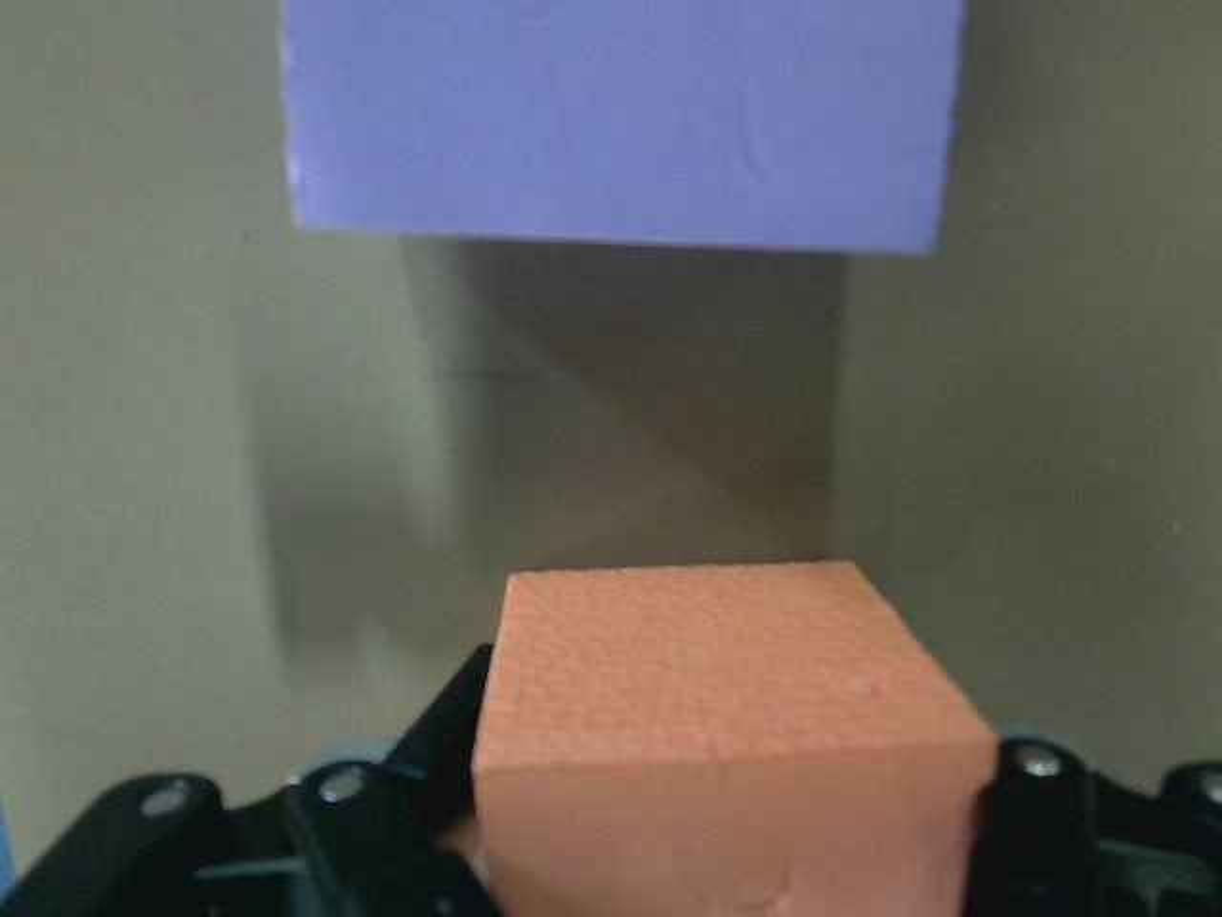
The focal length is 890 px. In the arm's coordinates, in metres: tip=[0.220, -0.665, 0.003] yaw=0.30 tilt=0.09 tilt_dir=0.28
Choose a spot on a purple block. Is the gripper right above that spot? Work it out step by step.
Purple block: pixel (623, 115)
Going straight down, the gripper lands at: (690, 673)
Error right in the image ≈ -0.015 m
Error up in the image ≈ 0.085 m
Image right, in the arm's axes = (cos(yaw), sin(yaw)) = (cos(0.30), sin(0.30)) = (0.955, 0.296)
Image up, in the arm's axes = (-sin(yaw), cos(yaw)) = (-0.296, 0.955)
Move = error right × image right + error up × image up = -0.015 × (0.955, 0.296) + 0.085 × (-0.296, 0.955) = (-0.039, 0.077) m
New position = tip + move = (0.220, -0.665) + (-0.039, 0.077) = (0.181, -0.588) m
Distance to move = √((-0.039)² + 0.077²) = 0.086 m
Lined up (within 0.02 m)? 0.086 ≥ 0.02, so no
